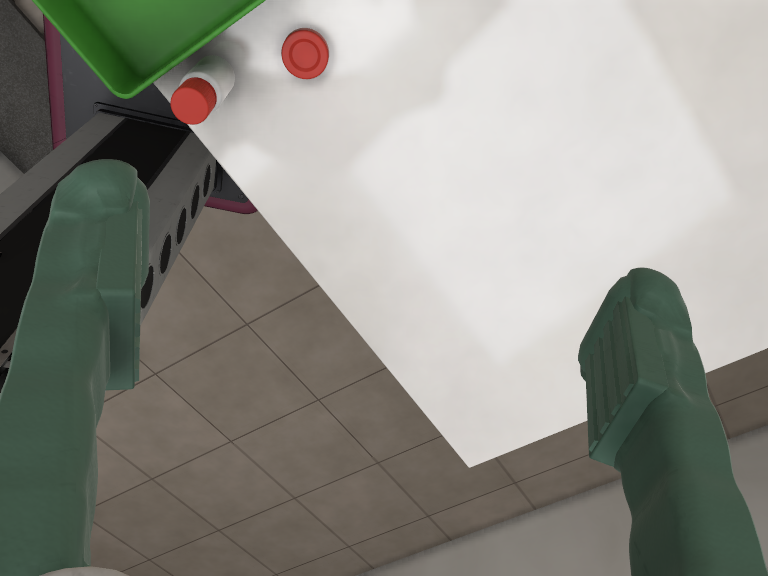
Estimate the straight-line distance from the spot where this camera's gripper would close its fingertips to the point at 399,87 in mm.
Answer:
302

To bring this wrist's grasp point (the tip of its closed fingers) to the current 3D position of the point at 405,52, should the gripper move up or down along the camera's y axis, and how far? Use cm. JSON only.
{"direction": "up", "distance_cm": 15.2}

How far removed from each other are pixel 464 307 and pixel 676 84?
22.8 centimetres

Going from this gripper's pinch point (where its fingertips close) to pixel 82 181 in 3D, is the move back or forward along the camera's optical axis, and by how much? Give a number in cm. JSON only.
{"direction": "back", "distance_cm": 2.6}

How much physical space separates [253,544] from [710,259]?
6.721 feet

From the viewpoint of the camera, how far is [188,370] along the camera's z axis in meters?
1.682

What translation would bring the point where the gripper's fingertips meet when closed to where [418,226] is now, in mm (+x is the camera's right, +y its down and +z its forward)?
(27, -44, 331)

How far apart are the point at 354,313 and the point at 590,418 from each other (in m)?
0.397

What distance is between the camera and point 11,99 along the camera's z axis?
123.7 cm

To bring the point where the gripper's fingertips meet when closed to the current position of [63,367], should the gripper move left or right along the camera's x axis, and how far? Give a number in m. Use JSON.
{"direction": "left", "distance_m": 0.043}

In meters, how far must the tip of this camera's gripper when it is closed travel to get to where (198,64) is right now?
0.297

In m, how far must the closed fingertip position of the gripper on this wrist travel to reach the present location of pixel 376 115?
0.305

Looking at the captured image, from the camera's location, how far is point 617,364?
11.9cm

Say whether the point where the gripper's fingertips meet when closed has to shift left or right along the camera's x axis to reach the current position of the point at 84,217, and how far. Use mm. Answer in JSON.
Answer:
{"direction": "left", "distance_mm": 53}

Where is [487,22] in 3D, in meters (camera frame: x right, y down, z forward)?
(0.067, -0.171, 0.385)

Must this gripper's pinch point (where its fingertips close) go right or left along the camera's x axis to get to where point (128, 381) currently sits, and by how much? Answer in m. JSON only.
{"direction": "left", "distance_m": 0.044}

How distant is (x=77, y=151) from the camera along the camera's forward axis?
0.881m

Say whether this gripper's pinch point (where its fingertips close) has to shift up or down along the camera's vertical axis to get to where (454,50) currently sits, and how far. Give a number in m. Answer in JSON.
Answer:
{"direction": "up", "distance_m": 0.153}

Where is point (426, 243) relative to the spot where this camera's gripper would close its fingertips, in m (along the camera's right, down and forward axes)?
(0.034, -0.031, 0.340)

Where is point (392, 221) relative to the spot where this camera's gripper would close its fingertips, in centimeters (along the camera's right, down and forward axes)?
(0.7, -4.8, 32.8)
